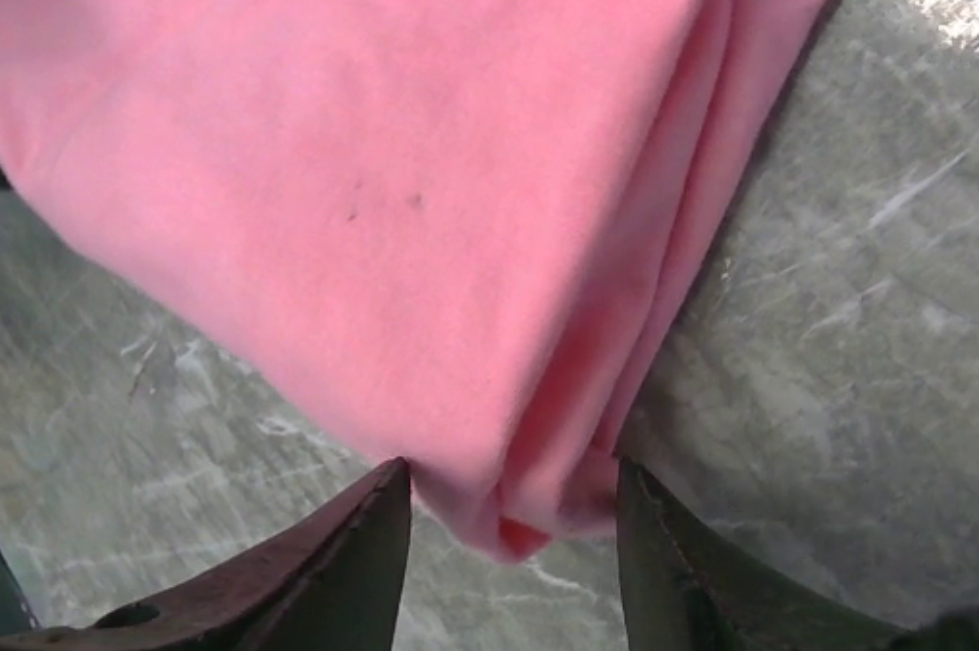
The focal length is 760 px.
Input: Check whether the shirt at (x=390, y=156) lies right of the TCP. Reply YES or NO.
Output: NO
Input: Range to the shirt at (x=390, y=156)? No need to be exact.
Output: Depth: 14 cm.
